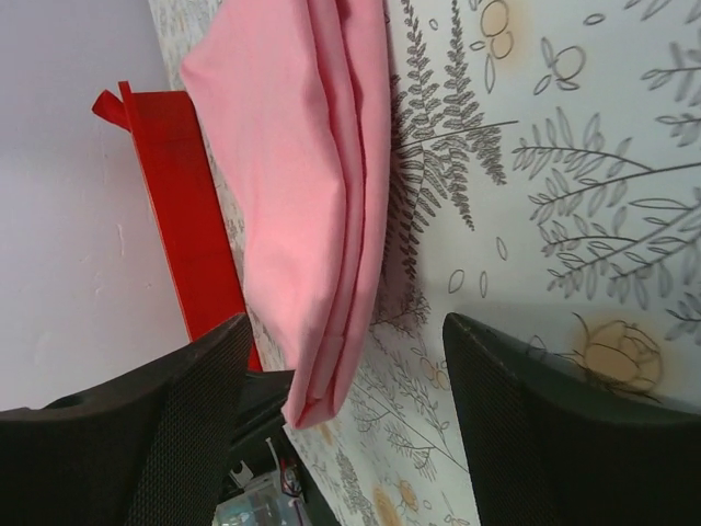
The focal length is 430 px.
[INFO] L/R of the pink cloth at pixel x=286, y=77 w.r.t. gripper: Left
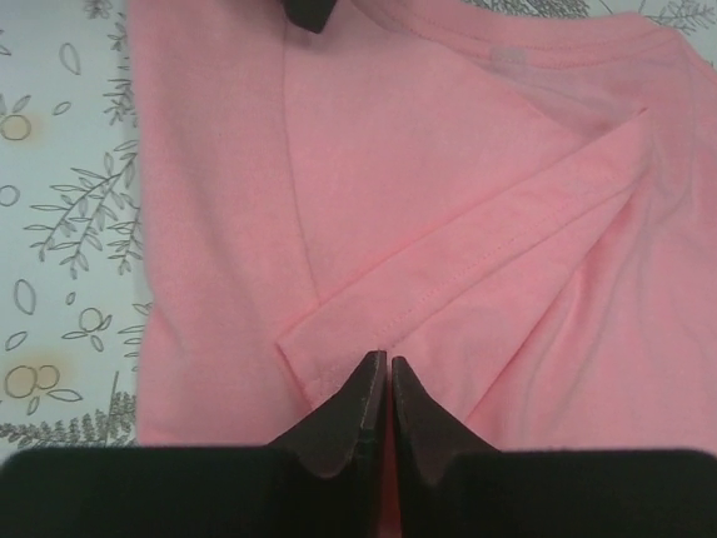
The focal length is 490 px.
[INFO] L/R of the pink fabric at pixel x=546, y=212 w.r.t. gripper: Right
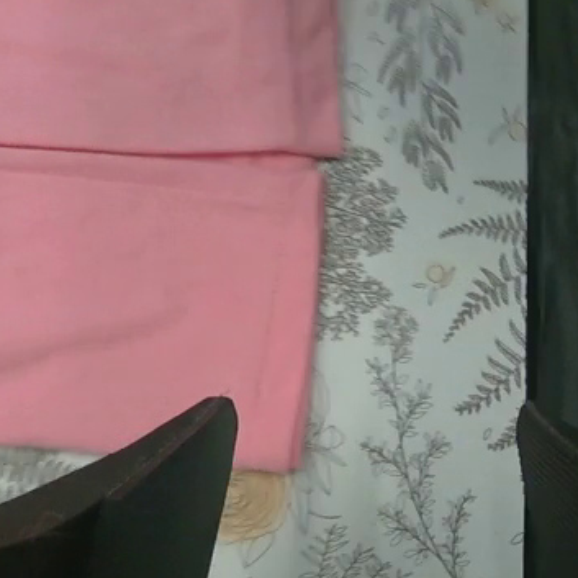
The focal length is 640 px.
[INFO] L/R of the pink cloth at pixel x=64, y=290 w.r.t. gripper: Left
